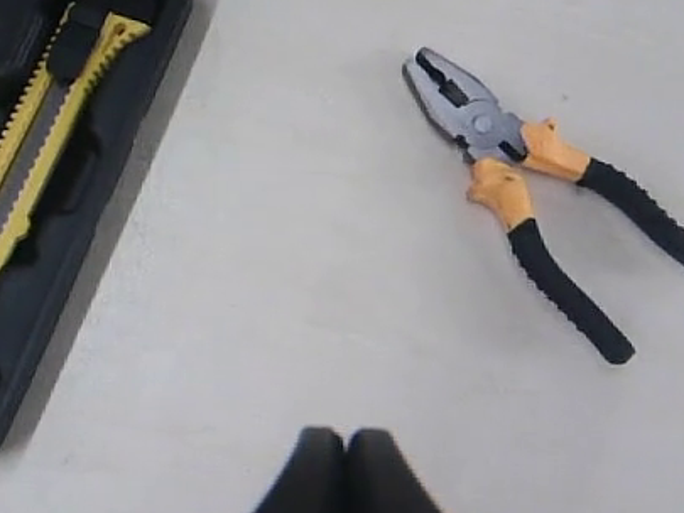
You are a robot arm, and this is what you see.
<question>What is the depth value of the spot at pixel 629,171 in cm?</question>
<answer>Around 36.9 centimeters.</answer>
<question>What is the depth value of the spot at pixel 5,436 in cm?</question>
<answer>Somewhere near 30.9 centimeters.</answer>
<question>Distance of the spot at pixel 350,301 from the lens in cm?</question>
<answer>I'd say 34.6 centimeters.</answer>
<question>What's the range from the camera to the spot at pixel 179,402 in cm?</question>
<answer>It's 33.2 centimeters away.</answer>
<question>What's the camera's distance to the spot at pixel 14,464 in cm?</question>
<answer>Estimated at 32.1 centimeters.</answer>
<question>What's the distance to the spot at pixel 580,426 from the camera position in cm?</question>
<answer>That's 34.9 centimeters.</answer>
<question>Camera-to-spot at pixel 211,213 range in cm?</question>
<answer>About 34.5 centimeters from the camera.</answer>
